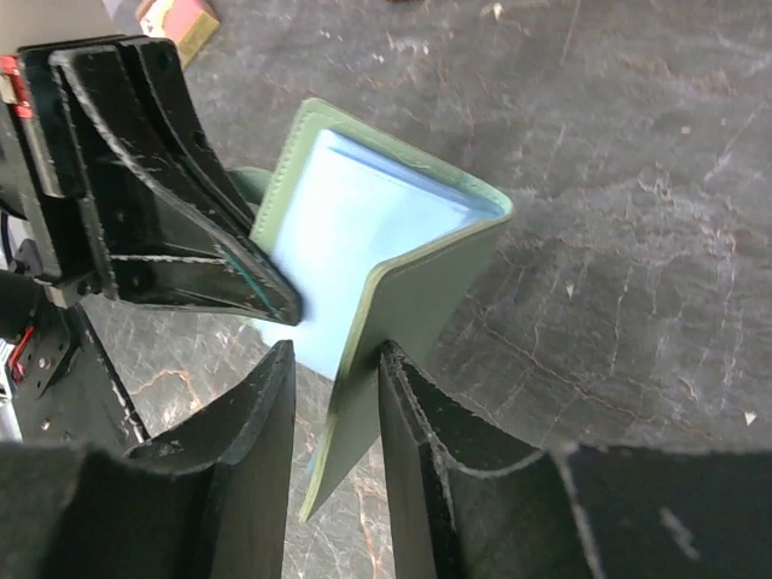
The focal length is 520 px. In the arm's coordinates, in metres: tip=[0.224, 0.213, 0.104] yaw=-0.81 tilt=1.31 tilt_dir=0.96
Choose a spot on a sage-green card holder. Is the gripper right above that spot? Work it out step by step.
Sage-green card holder: at (396, 306)
Spot straight below the gripper: (472, 394)
Error right in the picture ~ 0.023 m (measured in the arm's xy plane; from this camera angle, the point appears left of the landing spot)
Error up in the picture ~ 0.007 m
Picture right, in the arm's axes = (cos(yaw), sin(yaw)) = (cos(-0.81), sin(-0.81)) = (0.689, -0.724)
Picture up, in the arm's axes = (-sin(yaw), cos(yaw)) = (0.724, 0.689)
Move = error right * picture right + error up * picture up = 0.023 * (0.689, -0.724) + 0.007 * (0.724, 0.689) = (0.021, -0.012) m
Goal = tip + move = (0.224, 0.213) + (0.021, -0.012) = (0.245, 0.201) m
Length of the move = sqrt(0.021**2 + (-0.012)**2) = 0.024 m
Lined up (within 0.02 m)? 0.024 >= 0.02, so no
